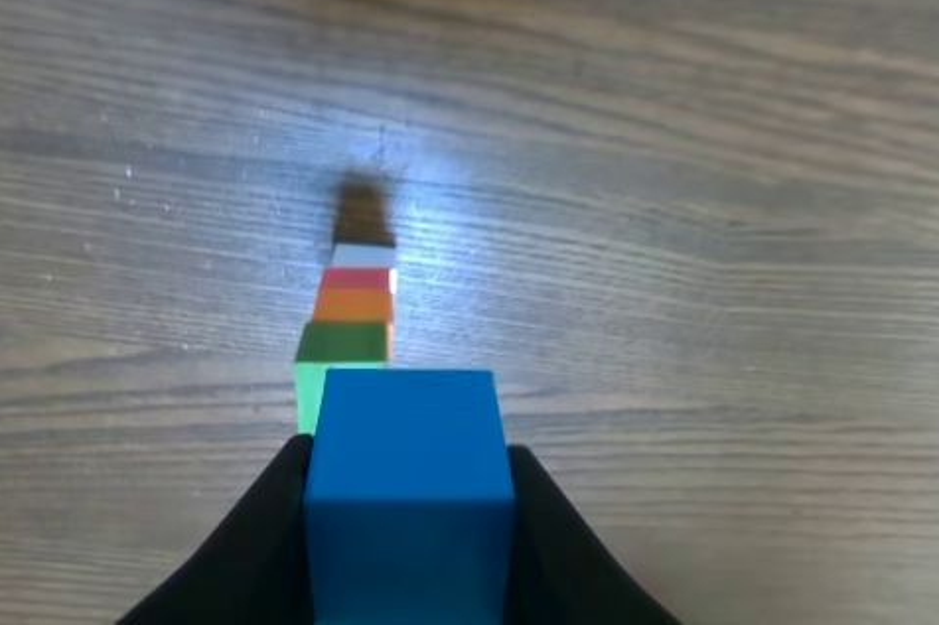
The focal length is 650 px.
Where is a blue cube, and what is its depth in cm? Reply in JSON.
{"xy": [411, 484], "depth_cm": 7.8}
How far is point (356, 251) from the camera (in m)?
0.27
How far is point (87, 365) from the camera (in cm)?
29.1
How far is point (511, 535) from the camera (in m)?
0.08
